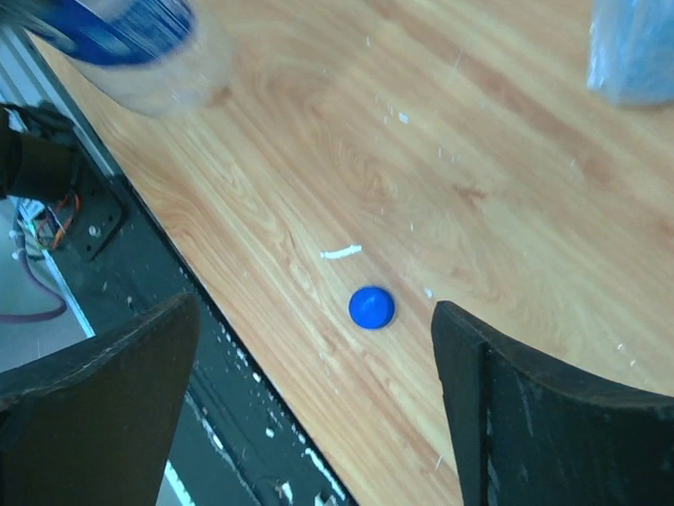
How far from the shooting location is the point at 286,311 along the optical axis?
34.9 cm

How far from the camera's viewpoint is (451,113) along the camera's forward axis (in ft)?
1.01

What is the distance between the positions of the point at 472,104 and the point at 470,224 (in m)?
0.08

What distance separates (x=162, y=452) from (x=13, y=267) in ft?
1.65

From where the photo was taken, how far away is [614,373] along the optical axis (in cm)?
25.7

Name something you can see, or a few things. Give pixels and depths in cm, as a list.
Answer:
- bench (521, 190): 28.6 cm
- blue cap (372, 308): 30.7 cm

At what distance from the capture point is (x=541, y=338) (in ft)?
0.90

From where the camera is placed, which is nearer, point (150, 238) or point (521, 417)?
point (521, 417)

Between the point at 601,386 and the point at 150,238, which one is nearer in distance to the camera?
the point at 601,386

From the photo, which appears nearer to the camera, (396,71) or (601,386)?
(601,386)

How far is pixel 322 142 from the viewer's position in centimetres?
34.9

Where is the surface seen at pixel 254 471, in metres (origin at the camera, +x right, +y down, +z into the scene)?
(-0.064, 0.169, 0.348)

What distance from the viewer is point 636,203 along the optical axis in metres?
0.26

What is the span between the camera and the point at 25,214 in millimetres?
498

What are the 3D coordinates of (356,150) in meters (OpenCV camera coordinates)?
(0.014, -0.076, 0.337)

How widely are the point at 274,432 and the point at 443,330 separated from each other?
0.26 meters

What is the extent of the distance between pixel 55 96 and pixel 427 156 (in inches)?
17.07

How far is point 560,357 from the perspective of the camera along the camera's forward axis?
268 millimetres
